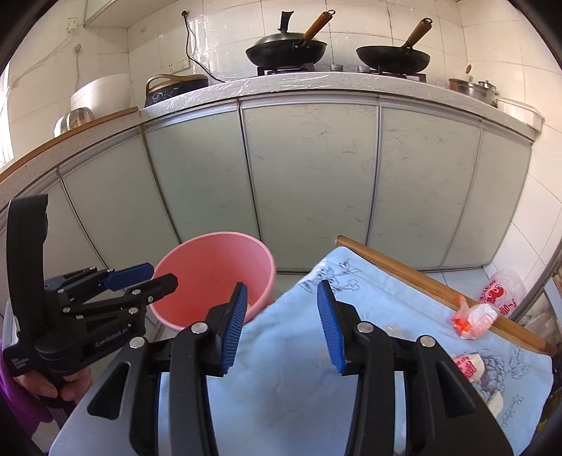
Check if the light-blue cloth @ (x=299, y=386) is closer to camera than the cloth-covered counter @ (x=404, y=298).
Yes

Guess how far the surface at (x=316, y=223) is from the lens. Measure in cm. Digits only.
75

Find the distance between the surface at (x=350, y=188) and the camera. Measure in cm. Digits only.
65

